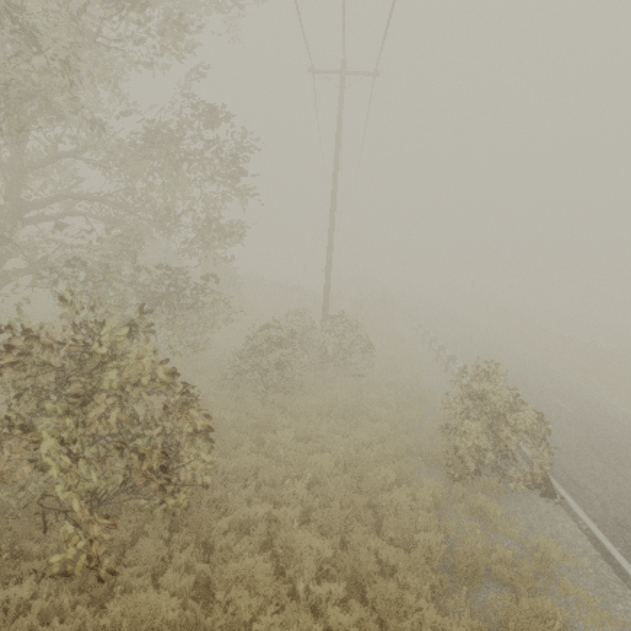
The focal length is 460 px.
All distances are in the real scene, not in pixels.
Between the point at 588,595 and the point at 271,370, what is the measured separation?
32.3 feet

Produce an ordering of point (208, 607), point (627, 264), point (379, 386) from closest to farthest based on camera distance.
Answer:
point (208, 607), point (379, 386), point (627, 264)

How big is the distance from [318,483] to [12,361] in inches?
250

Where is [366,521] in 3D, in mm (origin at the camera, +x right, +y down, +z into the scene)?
(1047, 3970, 9157)

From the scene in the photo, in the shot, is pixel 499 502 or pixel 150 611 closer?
pixel 150 611

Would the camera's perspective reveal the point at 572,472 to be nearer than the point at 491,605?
No

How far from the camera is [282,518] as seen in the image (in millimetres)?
8523

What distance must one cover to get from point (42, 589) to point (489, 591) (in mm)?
6446

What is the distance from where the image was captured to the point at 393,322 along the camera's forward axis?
105ft

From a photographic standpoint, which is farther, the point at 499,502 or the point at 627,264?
the point at 627,264

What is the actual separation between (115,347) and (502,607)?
7.31m

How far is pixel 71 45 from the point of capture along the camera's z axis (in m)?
7.58

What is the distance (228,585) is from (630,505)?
31.1 ft

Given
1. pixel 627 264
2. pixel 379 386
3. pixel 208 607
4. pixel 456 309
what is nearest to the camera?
pixel 208 607

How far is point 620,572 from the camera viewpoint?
27.3ft

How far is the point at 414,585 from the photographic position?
6830mm

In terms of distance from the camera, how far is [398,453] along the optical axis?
11607 millimetres

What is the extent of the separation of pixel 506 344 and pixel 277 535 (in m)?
26.7

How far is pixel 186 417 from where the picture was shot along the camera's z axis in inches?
291

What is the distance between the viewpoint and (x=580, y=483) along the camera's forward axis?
37.5ft

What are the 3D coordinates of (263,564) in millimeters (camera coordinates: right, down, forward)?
(-697, 3595, 7057)
